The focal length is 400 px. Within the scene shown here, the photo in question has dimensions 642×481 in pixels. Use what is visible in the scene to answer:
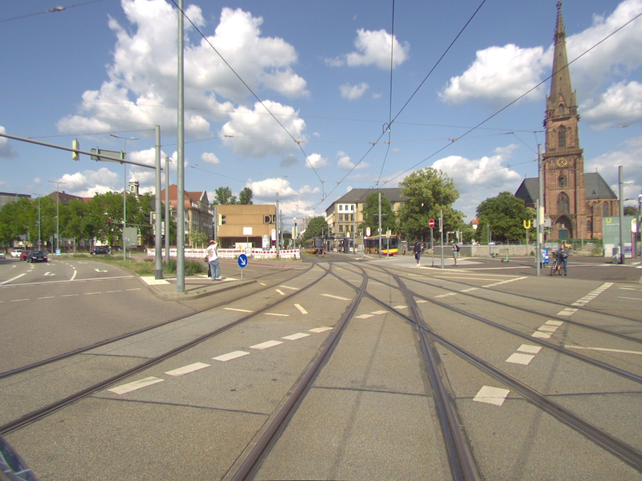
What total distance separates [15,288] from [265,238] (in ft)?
141

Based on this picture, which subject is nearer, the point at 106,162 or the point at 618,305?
the point at 618,305

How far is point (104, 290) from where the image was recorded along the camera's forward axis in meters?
15.5

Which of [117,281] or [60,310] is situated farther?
[117,281]

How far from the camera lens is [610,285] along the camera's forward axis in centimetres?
1540

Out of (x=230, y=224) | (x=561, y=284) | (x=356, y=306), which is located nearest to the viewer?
(x=356, y=306)

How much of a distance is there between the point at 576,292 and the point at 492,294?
10.1 feet

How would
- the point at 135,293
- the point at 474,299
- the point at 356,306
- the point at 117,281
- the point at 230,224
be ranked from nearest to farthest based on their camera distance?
the point at 356,306 < the point at 474,299 < the point at 135,293 < the point at 117,281 < the point at 230,224

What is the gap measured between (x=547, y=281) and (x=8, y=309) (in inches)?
771

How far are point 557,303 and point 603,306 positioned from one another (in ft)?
3.34

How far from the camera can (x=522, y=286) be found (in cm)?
1550

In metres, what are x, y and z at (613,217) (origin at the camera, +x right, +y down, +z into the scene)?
(30.22, -2.27, 42.54)

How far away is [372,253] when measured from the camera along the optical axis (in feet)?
199

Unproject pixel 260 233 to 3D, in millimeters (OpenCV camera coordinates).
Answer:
(-9201, -1049, 60147)

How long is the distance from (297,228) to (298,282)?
29.1 meters

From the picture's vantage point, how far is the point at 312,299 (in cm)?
1163

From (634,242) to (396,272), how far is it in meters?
24.5

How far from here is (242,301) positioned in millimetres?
11374

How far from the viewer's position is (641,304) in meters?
10.5

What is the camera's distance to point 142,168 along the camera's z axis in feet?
61.2

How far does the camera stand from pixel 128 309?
1020 cm

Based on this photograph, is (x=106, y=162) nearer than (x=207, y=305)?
No

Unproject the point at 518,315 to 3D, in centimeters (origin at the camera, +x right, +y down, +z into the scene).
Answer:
(422, 156, 873)
